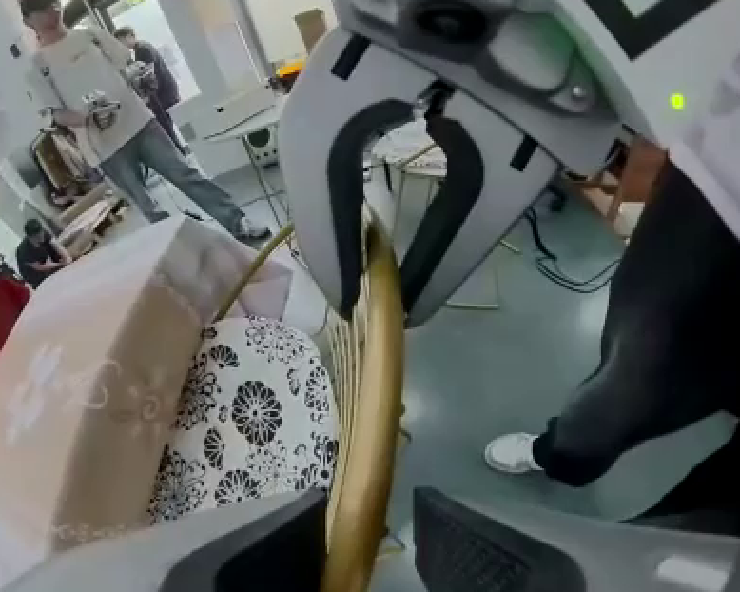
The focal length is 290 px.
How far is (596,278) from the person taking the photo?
1052mm

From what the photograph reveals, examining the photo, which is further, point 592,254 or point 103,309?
point 592,254

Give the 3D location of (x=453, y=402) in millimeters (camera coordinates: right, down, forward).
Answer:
(264, 327, 832)

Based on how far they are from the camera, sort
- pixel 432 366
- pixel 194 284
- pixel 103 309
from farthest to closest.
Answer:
1. pixel 432 366
2. pixel 194 284
3. pixel 103 309

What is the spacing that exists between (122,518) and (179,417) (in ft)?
0.666

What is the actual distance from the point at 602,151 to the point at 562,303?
44.24 inches

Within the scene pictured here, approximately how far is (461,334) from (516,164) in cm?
93.2

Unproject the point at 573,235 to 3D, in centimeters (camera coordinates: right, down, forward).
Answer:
(96.6, -32.4, 122.5)

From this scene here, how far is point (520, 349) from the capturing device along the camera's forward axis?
91.0cm

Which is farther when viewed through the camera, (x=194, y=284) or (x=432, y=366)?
(x=432, y=366)

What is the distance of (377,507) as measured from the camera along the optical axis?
2.76 inches

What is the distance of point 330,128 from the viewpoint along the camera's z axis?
96 millimetres

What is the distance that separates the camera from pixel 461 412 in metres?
0.810

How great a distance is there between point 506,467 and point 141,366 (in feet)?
2.798

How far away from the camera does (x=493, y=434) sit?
29.65 inches

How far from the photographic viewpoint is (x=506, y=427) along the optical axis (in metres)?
0.759

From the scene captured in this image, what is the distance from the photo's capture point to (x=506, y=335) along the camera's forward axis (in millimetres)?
948

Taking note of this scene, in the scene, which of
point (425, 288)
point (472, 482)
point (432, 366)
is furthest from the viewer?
point (432, 366)

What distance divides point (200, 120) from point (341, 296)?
3.154 feet

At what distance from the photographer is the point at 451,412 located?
815 mm

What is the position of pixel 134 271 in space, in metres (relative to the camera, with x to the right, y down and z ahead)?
(-0.339, -0.048, 0.352)

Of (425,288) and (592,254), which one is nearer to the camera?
(425,288)

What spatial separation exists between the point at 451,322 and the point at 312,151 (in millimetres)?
971
